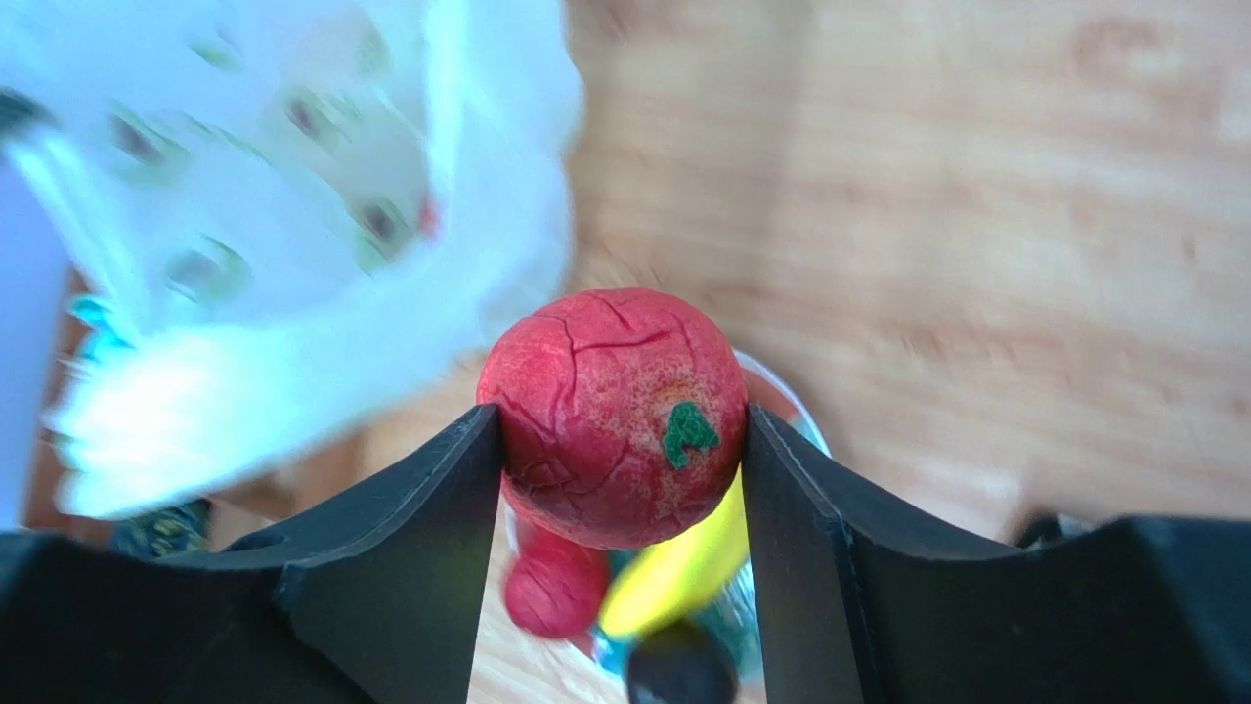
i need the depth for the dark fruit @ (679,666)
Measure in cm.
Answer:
33.2cm
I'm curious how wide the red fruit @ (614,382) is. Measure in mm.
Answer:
55mm
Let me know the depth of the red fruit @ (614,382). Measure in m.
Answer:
0.128m
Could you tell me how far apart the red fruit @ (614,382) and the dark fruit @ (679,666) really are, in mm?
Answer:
261mm
